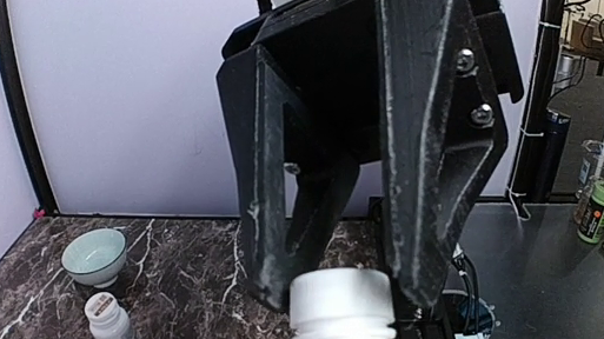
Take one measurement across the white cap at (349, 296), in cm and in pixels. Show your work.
Physical size ≈ 2.4 cm
Opposite edges: (290, 299), (390, 294)
Size in the image = √((390 − 290)² + (299 − 294)²) = 100 px
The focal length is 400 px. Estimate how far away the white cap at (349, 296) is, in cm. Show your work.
Distance = focal length × physical size / size in the image = 400 × 2.4 / 100 = 9.6 cm
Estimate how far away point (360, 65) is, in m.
0.127
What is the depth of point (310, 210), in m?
0.132
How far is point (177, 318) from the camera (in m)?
0.511
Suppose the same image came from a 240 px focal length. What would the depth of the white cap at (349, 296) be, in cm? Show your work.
Distance = focal length × physical size / size in the image = 240 × 2.4 / 100 = 5.8 cm
